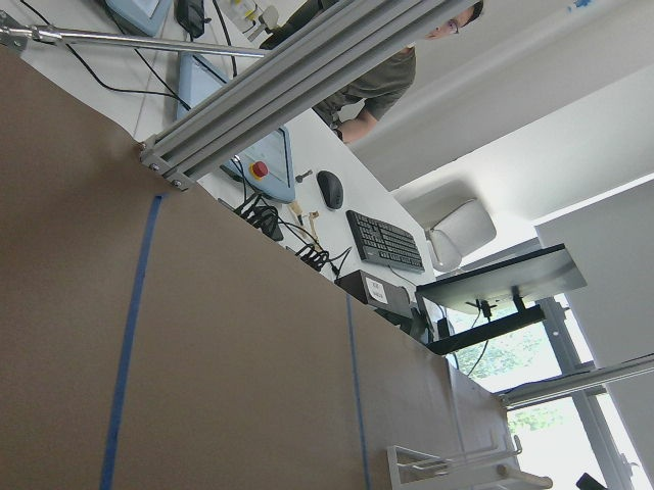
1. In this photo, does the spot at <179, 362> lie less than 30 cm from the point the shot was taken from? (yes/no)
No.
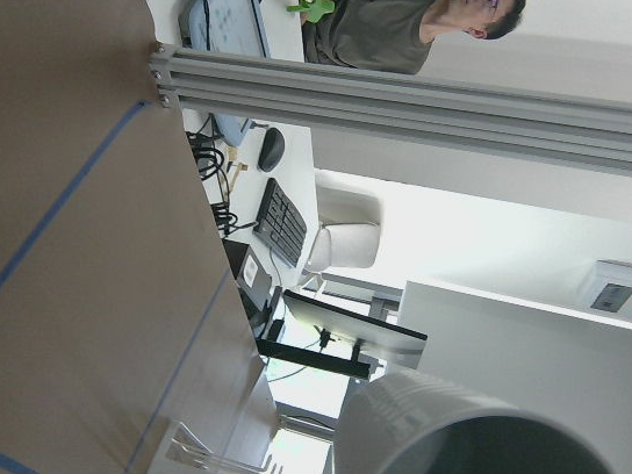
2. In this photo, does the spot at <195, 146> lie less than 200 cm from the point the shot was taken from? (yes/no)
Yes.
